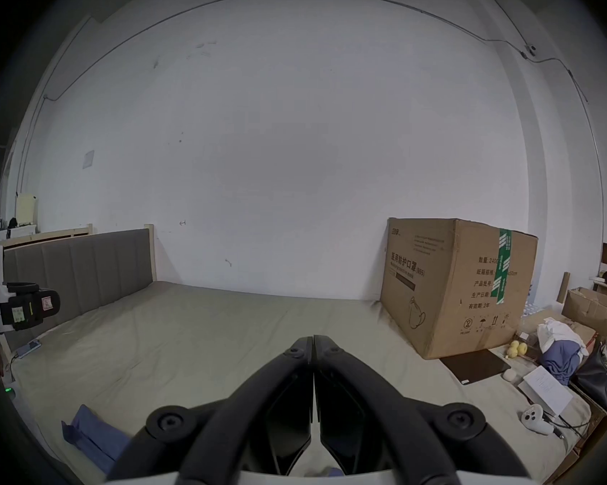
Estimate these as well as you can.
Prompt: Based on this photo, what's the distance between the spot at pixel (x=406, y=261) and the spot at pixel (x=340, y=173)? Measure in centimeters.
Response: 59.8 centimeters

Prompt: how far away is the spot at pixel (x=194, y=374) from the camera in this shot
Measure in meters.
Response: 0.453 meters

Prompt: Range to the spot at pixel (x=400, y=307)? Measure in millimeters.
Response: 850 millimeters

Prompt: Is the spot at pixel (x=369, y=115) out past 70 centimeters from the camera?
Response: yes

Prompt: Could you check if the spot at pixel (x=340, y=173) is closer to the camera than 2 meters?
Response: yes

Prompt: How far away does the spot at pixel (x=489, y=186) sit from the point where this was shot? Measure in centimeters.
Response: 104.9 centimeters

